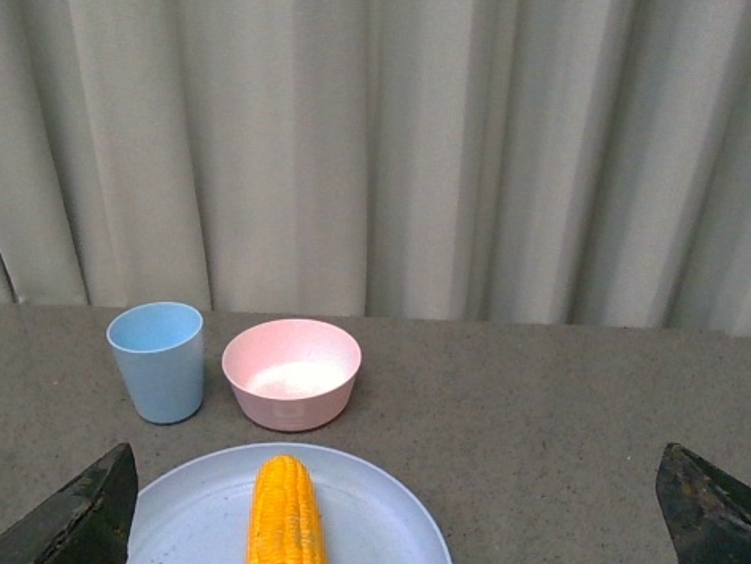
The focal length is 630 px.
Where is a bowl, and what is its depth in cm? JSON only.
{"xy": [291, 369], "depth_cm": 60.5}
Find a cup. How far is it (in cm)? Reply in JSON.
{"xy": [164, 385], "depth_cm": 51.8}
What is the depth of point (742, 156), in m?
0.612
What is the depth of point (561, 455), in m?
0.507
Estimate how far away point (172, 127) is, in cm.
60.8
